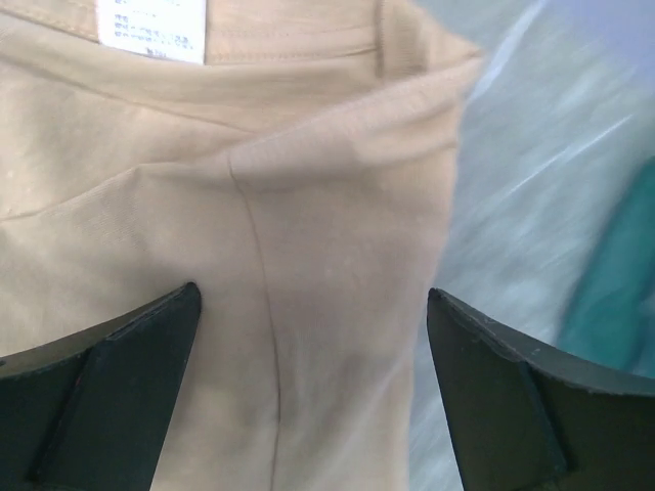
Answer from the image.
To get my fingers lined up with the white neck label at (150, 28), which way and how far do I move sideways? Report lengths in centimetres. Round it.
left 5cm
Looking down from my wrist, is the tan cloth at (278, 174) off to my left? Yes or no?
yes
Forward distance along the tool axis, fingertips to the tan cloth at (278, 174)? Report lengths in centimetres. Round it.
~4cm
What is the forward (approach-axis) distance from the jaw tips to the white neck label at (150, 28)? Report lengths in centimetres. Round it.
~6cm
